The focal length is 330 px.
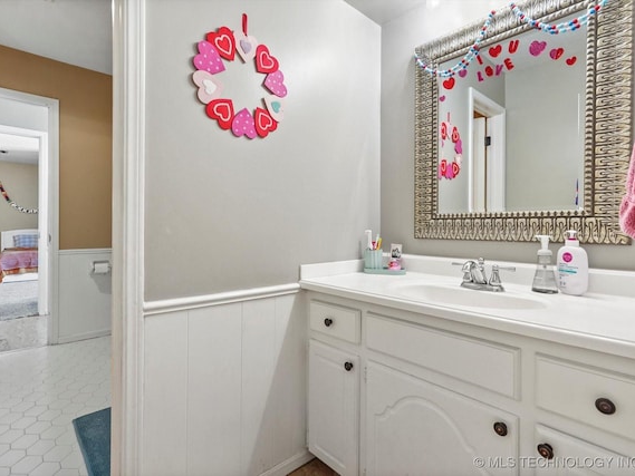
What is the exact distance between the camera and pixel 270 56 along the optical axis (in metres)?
1.34

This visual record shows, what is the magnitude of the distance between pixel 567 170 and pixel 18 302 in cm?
554

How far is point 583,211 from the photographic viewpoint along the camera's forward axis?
1176mm

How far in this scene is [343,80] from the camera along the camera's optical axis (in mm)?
1641

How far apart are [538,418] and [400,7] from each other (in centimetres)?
182

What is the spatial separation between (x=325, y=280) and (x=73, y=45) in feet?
8.97

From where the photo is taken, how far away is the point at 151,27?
1053 millimetres

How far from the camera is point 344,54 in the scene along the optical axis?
1648 mm

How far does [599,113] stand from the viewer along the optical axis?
3.74 ft

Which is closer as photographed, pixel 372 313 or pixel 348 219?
pixel 372 313

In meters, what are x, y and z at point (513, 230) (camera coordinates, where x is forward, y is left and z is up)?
(1.36, -0.80, 0.03)

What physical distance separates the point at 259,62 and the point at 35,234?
781cm

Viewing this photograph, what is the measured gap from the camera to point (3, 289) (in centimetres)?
494

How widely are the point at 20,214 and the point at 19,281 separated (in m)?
1.94

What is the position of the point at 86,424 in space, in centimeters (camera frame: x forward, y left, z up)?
(169, 117, -94)

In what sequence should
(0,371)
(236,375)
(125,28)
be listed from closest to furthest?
1. (125,28)
2. (236,375)
3. (0,371)

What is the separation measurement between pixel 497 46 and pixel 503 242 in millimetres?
832

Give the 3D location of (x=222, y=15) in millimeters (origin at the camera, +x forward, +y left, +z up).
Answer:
(1204, 342, 804)

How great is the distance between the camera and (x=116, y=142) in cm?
103

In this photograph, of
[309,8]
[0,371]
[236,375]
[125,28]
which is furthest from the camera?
[0,371]

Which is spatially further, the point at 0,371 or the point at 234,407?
the point at 0,371

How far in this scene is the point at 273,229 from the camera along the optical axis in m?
1.38
